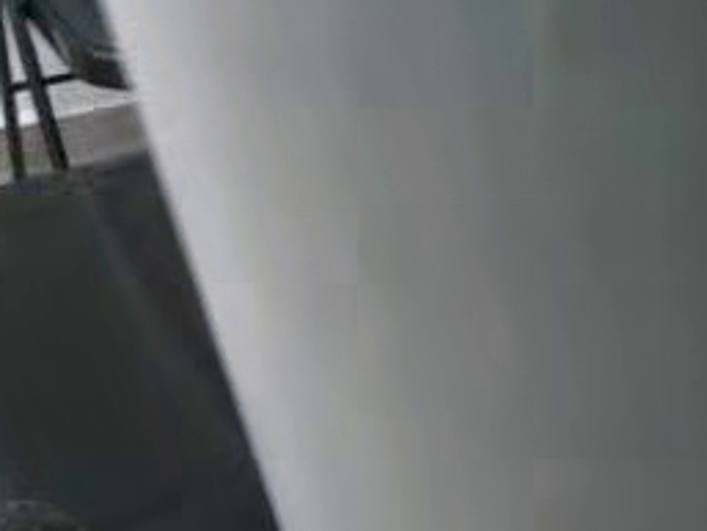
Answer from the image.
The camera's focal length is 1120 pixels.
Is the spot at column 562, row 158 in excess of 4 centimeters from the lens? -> Yes.
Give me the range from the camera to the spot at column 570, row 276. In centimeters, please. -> I'd say 5.7 centimeters.
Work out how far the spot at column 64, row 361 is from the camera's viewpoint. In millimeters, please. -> Roughly 353 millimeters.
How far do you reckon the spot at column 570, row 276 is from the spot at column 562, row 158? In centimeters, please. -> Straight line: 0.6 centimeters.
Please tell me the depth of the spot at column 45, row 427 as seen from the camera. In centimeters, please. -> Roughly 33.1 centimeters.
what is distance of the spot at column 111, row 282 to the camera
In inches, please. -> Somewhere near 15.2 inches.
